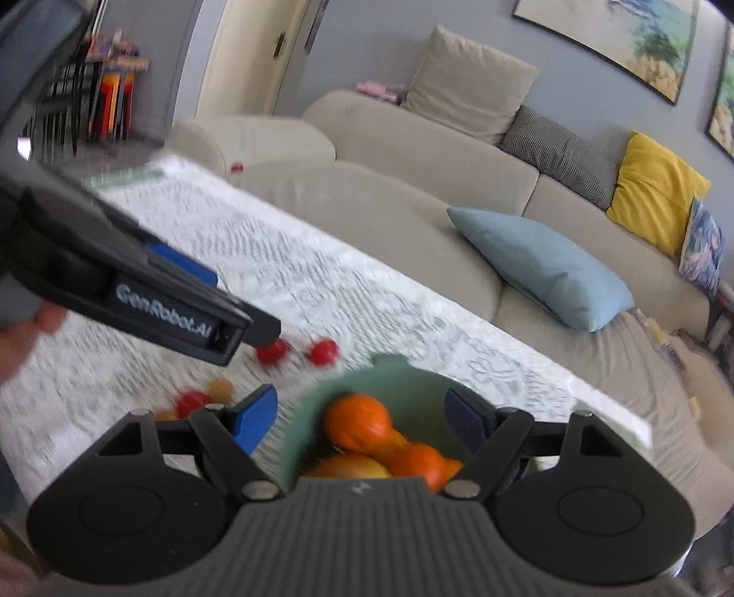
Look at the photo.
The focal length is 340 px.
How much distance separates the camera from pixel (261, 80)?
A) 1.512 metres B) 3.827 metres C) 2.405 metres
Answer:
C) 2.405 metres
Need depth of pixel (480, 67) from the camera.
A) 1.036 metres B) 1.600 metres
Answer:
A) 1.036 metres
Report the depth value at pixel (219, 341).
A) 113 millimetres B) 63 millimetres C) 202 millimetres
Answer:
A) 113 millimetres
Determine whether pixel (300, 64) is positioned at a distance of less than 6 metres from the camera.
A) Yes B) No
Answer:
A) Yes
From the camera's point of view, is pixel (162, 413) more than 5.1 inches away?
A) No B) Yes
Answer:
B) Yes
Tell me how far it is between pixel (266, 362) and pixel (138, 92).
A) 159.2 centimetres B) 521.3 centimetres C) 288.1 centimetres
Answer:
C) 288.1 centimetres
